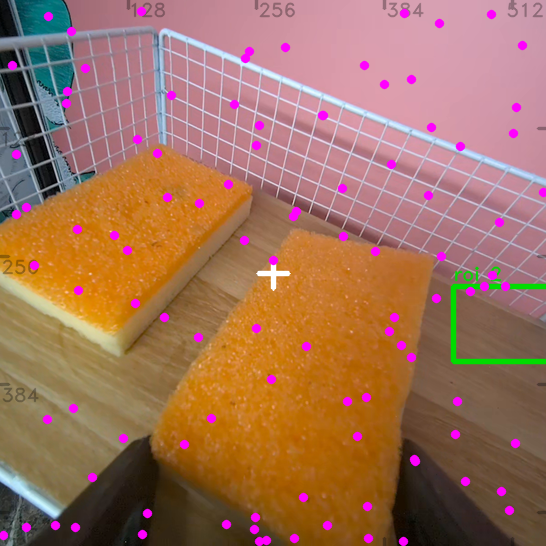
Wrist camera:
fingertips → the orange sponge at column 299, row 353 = 32 mm
